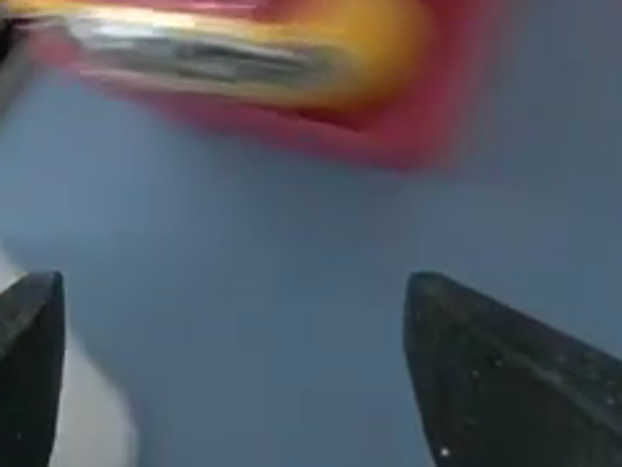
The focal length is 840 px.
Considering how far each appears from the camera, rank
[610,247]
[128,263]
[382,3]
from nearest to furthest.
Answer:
[382,3], [610,247], [128,263]

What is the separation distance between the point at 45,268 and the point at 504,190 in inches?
6.32

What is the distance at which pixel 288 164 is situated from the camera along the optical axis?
28.3 centimetres

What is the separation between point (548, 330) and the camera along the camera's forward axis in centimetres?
9.3

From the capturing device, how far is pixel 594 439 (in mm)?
74

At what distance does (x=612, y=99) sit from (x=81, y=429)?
0.607 feet

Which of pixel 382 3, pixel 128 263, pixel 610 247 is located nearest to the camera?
pixel 382 3

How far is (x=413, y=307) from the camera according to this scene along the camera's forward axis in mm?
108

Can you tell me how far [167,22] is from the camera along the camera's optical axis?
195mm

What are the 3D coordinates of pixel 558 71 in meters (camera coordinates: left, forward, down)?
(-0.073, 0.266, -0.049)

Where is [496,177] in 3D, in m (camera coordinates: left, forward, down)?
(-0.054, 0.264, -0.017)

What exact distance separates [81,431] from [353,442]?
81 mm

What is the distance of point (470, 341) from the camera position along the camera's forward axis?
0.304ft

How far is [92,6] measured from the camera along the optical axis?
20.6cm

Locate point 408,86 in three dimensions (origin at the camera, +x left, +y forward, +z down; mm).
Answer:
(-22, 204, -35)

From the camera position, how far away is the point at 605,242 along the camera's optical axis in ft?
0.827

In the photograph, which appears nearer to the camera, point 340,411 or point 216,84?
point 216,84

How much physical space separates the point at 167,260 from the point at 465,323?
0.670 feet

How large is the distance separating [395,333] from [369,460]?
0.123 ft

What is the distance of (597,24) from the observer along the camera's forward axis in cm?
26.5

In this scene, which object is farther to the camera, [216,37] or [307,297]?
[307,297]

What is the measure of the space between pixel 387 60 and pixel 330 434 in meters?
0.121

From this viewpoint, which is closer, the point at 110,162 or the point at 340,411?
the point at 340,411
